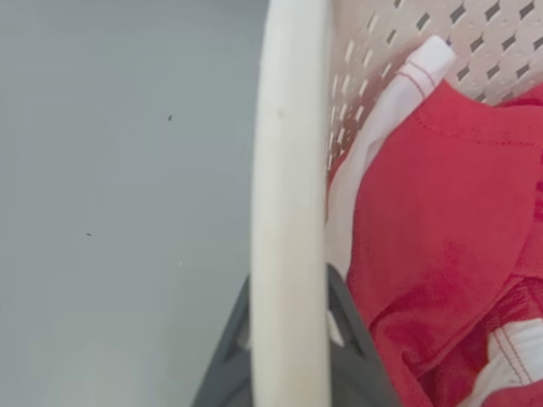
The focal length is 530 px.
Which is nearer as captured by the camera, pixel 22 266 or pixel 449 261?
pixel 449 261

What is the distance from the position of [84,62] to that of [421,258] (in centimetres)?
19.1

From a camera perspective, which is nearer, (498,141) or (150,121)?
(498,141)

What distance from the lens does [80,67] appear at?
27.2 centimetres

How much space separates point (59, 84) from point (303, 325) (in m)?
0.237

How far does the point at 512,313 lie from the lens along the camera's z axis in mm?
190

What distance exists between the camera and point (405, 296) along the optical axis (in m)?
0.192

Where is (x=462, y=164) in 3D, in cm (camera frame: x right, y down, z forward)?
(7.3, -1.5, 19.8)

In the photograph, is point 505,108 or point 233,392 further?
point 505,108

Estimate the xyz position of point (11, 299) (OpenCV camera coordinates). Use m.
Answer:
(-0.114, 0.043, 0.237)

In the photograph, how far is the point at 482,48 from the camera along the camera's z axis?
205 millimetres

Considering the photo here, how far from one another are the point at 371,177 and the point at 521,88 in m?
0.086

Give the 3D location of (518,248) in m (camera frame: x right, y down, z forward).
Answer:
(0.091, 0.016, 0.187)

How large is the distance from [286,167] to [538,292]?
0.510 feet

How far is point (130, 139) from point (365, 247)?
0.129m

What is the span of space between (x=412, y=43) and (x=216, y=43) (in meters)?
0.116

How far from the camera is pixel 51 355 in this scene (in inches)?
9.00

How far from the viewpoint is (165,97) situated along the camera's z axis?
26.6 cm

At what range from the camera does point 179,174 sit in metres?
0.254

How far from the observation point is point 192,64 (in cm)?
27.2

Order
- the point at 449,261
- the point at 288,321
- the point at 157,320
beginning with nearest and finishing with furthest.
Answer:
the point at 288,321 → the point at 449,261 → the point at 157,320

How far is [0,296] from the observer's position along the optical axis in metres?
0.237

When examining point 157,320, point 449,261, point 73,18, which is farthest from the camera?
point 73,18
